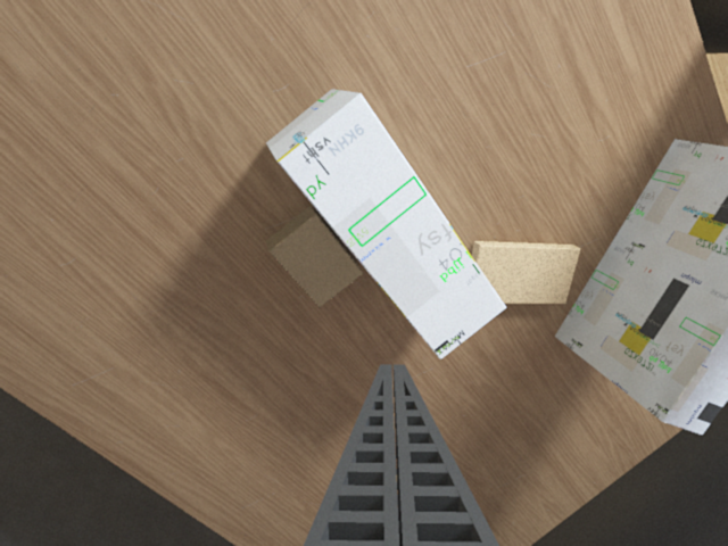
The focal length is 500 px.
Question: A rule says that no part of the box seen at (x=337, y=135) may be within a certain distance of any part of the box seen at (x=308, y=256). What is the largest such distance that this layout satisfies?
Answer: 0.4 cm

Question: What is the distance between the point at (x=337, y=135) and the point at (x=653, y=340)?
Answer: 28.3 cm

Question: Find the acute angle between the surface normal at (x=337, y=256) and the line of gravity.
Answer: 0°

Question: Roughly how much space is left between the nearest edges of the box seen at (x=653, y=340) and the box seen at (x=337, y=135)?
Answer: 12.7 cm

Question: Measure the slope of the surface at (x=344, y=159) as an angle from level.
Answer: 0°

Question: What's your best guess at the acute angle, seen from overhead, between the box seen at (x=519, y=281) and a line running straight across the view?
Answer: 7°

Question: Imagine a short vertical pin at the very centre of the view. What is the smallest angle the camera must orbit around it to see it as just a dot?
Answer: 26°

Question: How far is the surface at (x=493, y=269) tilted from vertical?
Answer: 90°

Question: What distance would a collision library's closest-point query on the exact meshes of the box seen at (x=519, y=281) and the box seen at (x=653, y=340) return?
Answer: 1.9 cm

